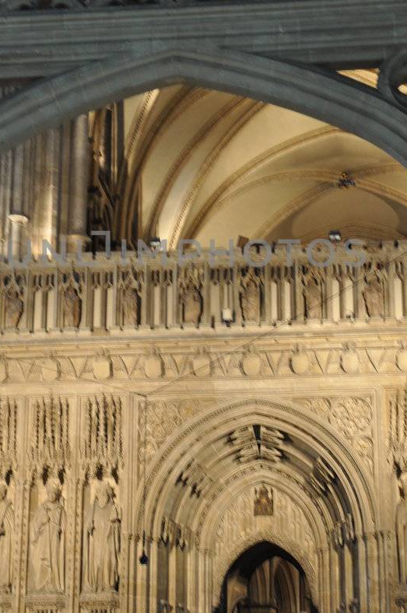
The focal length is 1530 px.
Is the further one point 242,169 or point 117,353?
point 242,169

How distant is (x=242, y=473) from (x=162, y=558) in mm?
1608

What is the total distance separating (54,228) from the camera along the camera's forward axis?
19952 millimetres

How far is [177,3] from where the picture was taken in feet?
34.0

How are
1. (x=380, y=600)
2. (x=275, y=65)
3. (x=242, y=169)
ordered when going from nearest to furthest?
(x=275, y=65) < (x=380, y=600) < (x=242, y=169)

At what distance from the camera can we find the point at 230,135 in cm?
2679

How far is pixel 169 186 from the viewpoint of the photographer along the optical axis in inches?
1057

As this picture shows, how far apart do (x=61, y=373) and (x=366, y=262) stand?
12.0 feet

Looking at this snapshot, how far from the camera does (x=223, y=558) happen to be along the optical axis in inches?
732

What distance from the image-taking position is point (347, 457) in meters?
17.2

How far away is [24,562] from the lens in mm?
17031

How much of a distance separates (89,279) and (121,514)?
8.78 feet

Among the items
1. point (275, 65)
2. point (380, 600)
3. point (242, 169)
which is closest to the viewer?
point (275, 65)

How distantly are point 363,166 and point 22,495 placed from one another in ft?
48.0

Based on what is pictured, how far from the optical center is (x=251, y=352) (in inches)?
686

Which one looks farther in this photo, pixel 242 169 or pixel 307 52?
pixel 242 169

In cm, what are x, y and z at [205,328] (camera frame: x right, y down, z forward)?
(3, 25, 1732)

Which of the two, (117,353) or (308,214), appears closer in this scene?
(117,353)

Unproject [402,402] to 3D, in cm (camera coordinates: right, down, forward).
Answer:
(222, 107, 1718)

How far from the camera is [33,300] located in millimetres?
17595

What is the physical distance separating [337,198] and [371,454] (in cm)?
1473

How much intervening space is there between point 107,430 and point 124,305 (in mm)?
1433

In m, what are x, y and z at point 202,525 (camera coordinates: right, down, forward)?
(-0.01, 2.61, 18.44)
